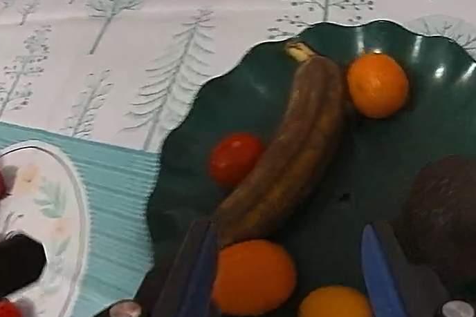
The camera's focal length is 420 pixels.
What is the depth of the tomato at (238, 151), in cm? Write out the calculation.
Actual size ≈ 3.6 cm
Edges: (215, 181), (251, 135)
Apparent size = √((251 − 215)² + (181 − 135)²) = 58 px
Distance from the camera = focal length × actual size / apparent size = 420 × 3.6 / 58 = 26.1 cm
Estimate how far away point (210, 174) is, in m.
0.26
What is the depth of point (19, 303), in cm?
25.6
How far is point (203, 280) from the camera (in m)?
0.10
